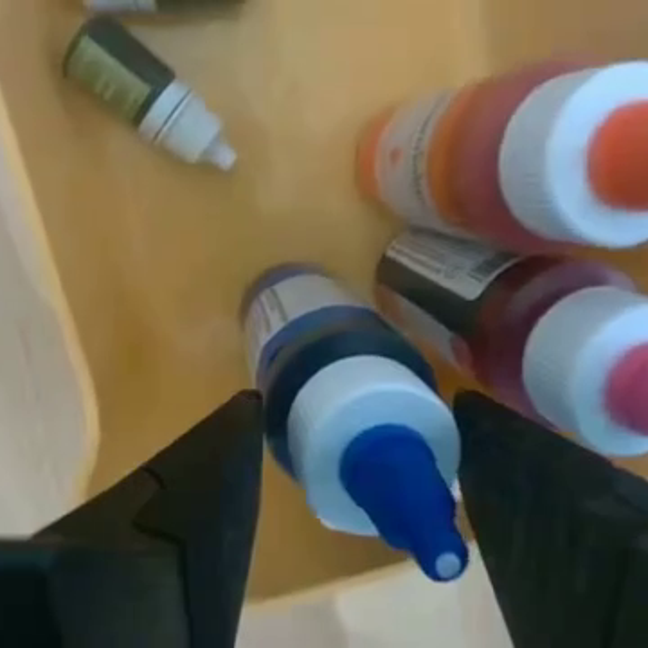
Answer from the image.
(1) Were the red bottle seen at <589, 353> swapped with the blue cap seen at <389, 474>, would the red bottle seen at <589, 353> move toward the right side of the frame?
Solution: No.
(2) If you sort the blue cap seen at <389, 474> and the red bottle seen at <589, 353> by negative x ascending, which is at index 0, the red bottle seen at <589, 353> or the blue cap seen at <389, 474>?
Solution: The red bottle.
